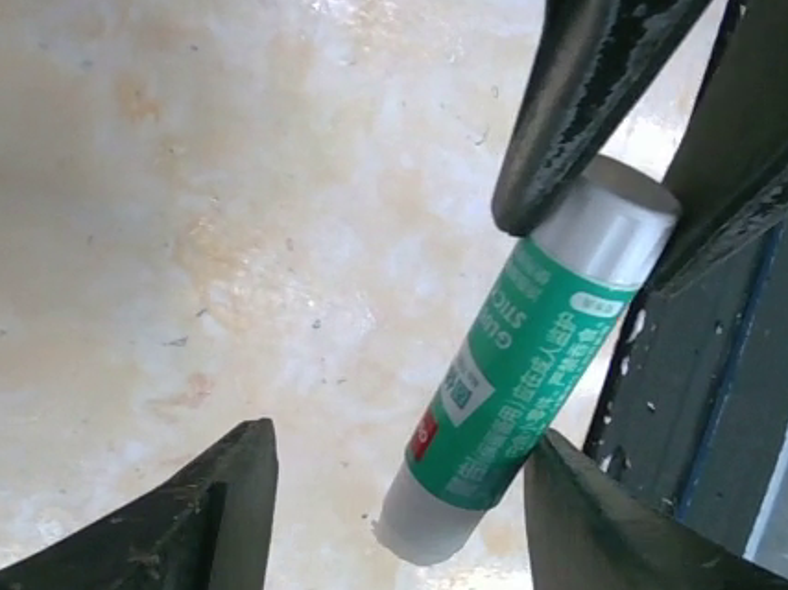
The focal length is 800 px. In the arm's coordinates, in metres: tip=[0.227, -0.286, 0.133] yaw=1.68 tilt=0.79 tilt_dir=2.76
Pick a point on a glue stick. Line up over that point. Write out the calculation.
Glue stick: at (578, 268)
Going straight down, the gripper lands at: (393, 450)
Gap right in the picture ≈ 0.008 m
Gap up in the picture ≈ 0.037 m
Picture right, in the arm's axes = (cos(yaw), sin(yaw)) = (cos(1.68), sin(1.68)) = (-0.109, 0.994)
Picture up, in the arm's axes = (-sin(yaw), cos(yaw)) = (-0.994, -0.109)
Move = gap right × picture right + gap up × picture up = 0.008 × (-0.109, 0.994) + 0.037 × (-0.994, -0.109) = (-0.038, 0.004) m
New position = tip + move = (0.227, -0.286) + (-0.038, 0.004) = (0.189, -0.282) m
Distance to move = √((-0.038)² + 0.004²) = 0.038 m
Lined up already (within 0.02 m)? 0.038 ≥ 0.02, so no
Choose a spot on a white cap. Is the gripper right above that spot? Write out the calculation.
White cap: at (427, 526)
Going straight down, the gripper lands at: (393, 450)
Gap right in the picture ≈ -0.002 m
Gap up in the picture ≈ -0.008 m
Picture right, in the arm's axes = (cos(yaw), sin(yaw)) = (cos(1.68), sin(1.68)) = (-0.109, 0.994)
Picture up, in the arm's axes = (-sin(yaw), cos(yaw)) = (-0.994, -0.109)
Move = gap right × picture right + gap up × picture up = -0.002 × (-0.109, 0.994) + (-0.008) × (-0.994, -0.109) = (0.008, -0.001) m
New position = tip + move = (0.227, -0.286) + (0.008, -0.001) = (0.235, -0.287) m
Distance to move = √(0.008² + (-0.001)²) = 0.008 m
Lined up (within 0.02 m)? 0.008 < 0.02, so yes
